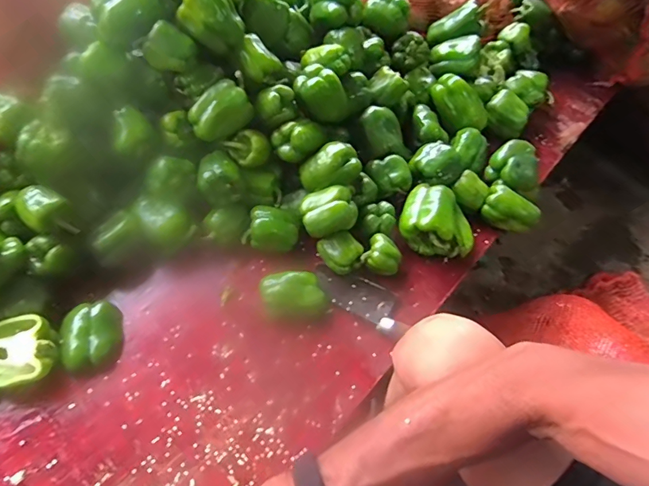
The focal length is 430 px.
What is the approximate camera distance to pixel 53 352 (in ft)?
1.745

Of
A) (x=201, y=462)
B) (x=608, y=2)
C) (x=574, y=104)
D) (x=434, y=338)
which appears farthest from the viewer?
(x=574, y=104)

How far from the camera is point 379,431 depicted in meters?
0.341

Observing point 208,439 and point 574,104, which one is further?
point 574,104

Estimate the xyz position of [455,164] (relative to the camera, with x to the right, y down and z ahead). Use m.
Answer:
(0.222, -0.135, 0.755)

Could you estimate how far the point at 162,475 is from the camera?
0.492m

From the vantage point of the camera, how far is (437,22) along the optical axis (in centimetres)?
93.2

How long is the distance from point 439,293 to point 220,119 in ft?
1.395

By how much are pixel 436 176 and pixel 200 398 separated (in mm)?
505

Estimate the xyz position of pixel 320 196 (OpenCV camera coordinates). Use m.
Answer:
(-0.007, -0.069, 0.645)

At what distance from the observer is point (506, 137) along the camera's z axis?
887mm

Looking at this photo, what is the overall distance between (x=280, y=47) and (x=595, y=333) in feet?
2.465

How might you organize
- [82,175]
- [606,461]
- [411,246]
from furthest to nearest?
[411,246] > [82,175] > [606,461]

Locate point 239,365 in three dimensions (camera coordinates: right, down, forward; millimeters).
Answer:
(-117, 168, 582)

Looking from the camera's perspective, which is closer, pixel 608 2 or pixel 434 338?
pixel 434 338

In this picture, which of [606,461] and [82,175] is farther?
[82,175]

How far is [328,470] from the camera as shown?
33.9cm

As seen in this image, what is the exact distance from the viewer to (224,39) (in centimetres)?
60.8

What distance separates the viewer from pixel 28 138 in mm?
534

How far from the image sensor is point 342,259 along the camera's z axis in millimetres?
653

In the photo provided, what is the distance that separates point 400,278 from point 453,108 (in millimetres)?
373

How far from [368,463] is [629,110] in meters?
1.337

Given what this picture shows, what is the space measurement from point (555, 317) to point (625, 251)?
0.485 metres
